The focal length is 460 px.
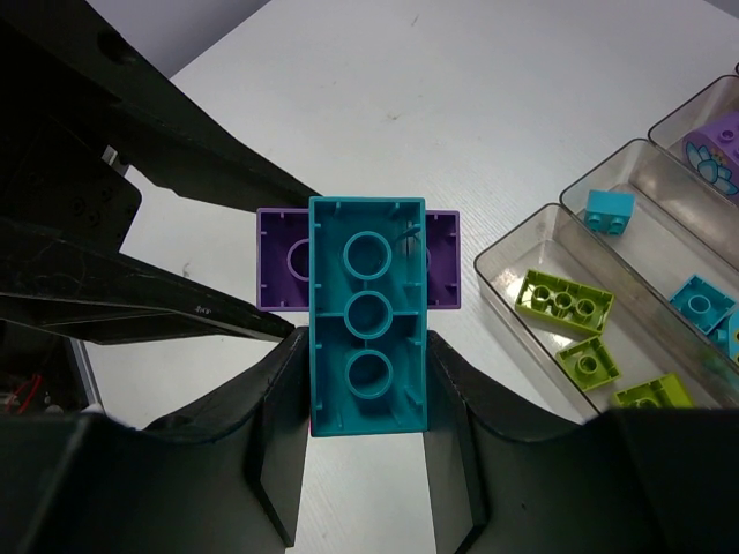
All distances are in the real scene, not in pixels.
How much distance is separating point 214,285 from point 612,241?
367 mm

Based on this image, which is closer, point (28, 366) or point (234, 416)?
point (234, 416)

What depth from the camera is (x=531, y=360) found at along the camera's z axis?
1.156ft

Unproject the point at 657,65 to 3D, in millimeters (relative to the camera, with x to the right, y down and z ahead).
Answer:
(264, -190, 406)

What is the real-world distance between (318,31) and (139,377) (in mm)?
444

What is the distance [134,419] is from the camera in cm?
43.4

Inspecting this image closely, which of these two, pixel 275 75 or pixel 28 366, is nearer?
pixel 28 366

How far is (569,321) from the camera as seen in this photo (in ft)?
1.07

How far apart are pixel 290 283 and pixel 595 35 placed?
453 millimetres

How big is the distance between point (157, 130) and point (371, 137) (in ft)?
1.18

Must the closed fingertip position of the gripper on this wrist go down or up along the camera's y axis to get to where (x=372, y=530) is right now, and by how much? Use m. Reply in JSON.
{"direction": "down", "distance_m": 0.172}

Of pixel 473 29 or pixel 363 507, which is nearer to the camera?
pixel 363 507

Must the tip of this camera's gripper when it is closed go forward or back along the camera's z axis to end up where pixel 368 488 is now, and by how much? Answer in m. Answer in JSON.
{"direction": "forward", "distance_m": 0.203}

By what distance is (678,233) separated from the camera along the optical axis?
35.0 centimetres

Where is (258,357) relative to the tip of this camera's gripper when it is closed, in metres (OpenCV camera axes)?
(-0.099, 0.055, 0.271)

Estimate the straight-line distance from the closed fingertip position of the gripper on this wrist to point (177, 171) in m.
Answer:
0.09

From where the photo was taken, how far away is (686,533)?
0.093 feet

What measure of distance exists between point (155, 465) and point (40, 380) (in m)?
0.55

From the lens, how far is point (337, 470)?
1.193ft

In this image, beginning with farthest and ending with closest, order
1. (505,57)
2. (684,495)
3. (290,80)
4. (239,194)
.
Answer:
(290,80) > (505,57) > (239,194) > (684,495)

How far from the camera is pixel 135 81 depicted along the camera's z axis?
0.406 ft

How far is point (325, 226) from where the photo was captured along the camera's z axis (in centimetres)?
12.5

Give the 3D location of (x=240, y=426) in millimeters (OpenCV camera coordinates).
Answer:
(-19, 23, 70)

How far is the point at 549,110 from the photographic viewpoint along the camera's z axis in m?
0.42

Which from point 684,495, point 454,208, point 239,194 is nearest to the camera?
point 684,495

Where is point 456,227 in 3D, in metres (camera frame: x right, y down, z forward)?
(0.028, -0.014, 0.139)

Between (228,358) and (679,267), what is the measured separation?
38.7 cm
